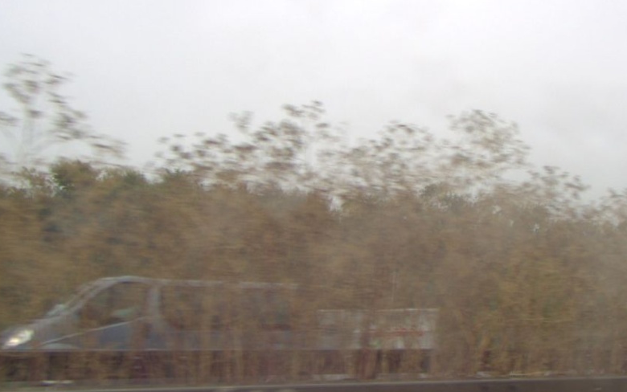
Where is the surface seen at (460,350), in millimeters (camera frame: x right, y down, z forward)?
(886, 889, 4676)

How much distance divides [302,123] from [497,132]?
3.36ft

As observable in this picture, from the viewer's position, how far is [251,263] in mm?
3651

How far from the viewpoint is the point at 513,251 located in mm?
4341

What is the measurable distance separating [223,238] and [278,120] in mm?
637

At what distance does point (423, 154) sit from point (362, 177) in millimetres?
364

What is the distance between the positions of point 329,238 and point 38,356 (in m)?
1.41

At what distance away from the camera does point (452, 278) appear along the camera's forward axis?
4.26 metres

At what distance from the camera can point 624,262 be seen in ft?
15.7

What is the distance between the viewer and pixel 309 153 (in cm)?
421

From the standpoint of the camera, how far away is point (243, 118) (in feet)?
13.4

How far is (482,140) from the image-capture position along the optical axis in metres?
4.69

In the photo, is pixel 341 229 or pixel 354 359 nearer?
pixel 341 229

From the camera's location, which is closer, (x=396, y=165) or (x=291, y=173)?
(x=291, y=173)

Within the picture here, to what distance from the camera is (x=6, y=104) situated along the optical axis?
364 centimetres

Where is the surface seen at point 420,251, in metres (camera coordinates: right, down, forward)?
(0.59, 0.29, 4.33)

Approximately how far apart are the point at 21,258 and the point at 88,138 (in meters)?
0.63

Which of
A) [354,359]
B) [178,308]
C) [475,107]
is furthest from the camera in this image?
[475,107]

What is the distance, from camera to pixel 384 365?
4162 mm

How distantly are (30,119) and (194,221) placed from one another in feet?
2.71

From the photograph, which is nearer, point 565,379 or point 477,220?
point 565,379

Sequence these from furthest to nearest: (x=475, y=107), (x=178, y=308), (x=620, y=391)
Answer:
(x=475, y=107) → (x=620, y=391) → (x=178, y=308)

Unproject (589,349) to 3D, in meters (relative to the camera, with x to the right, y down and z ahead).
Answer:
(1.74, 0.92, 4.88)
